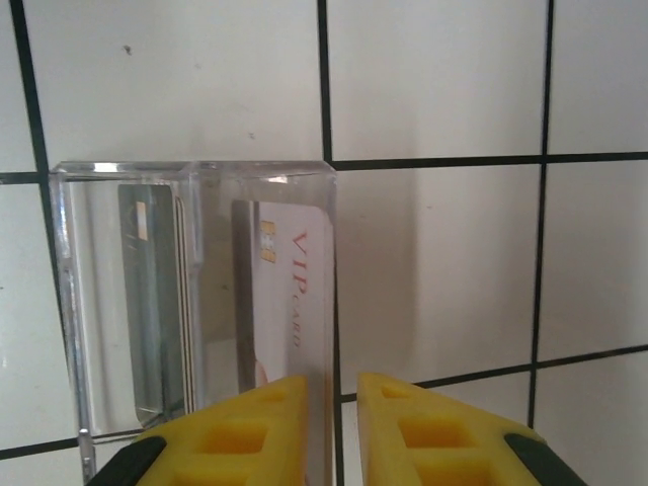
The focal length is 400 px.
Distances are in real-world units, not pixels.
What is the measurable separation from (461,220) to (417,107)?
0.051 metres

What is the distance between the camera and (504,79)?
168 millimetres

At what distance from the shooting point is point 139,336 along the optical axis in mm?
149

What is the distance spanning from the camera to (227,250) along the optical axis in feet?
0.474

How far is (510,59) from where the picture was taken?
0.167 metres

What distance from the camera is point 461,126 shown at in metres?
0.167

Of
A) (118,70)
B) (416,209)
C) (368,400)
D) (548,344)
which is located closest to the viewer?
(368,400)

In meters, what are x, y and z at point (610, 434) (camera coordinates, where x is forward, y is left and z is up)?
(0.214, -0.154, -0.101)

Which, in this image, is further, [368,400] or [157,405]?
[157,405]

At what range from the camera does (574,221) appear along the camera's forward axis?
0.614ft

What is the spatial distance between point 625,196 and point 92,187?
0.233 metres

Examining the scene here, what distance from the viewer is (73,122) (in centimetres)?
13.5

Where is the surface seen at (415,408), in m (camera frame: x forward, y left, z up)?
(0.071, -0.017, -0.029)

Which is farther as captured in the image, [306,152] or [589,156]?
[589,156]

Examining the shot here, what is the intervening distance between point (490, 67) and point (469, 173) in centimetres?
4.5

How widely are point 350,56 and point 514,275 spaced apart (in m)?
0.121

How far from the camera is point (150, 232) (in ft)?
0.467
